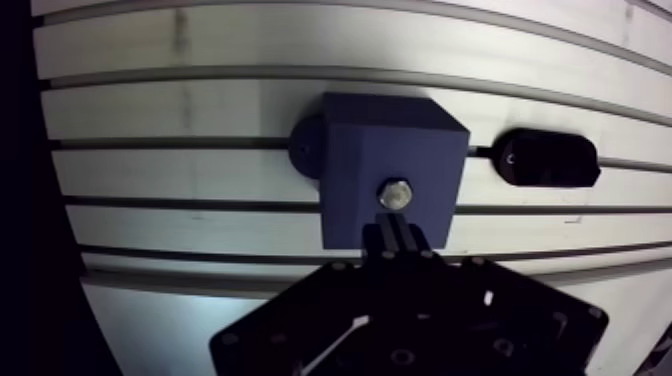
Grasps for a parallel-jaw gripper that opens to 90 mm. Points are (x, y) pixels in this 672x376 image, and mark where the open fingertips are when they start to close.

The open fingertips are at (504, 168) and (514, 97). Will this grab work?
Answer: No

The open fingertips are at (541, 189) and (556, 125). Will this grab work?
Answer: Yes

